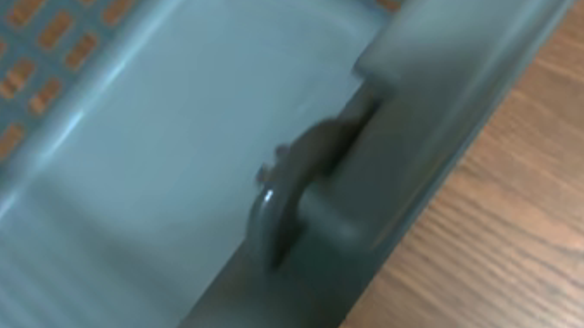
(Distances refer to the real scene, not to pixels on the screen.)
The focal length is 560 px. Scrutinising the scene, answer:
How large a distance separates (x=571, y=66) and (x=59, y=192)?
32.3 cm

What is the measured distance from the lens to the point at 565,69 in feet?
1.125

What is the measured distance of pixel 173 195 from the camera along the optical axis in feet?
1.063

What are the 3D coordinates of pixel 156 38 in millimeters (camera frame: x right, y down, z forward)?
(-79, -74, 345)

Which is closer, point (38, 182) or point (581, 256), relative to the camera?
point (581, 256)

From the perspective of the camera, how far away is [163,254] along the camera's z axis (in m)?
0.322

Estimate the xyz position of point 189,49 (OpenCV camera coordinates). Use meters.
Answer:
(-0.059, -0.067, 0.338)

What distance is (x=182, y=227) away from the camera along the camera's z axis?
1.051 feet

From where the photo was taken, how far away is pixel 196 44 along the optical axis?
1.108ft

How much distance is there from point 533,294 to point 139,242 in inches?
8.97

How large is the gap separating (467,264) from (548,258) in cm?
4.7

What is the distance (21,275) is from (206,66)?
16.7cm

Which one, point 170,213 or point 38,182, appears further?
point 38,182

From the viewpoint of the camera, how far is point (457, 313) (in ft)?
1.037

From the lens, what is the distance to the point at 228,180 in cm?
31.8

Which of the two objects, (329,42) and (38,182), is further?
(38,182)

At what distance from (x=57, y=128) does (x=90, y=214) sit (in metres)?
0.056

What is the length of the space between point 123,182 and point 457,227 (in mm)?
198

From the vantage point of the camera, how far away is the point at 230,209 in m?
0.314

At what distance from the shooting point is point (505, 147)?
338 mm

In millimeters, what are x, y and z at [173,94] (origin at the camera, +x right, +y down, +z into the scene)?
(-67, -40, 334)
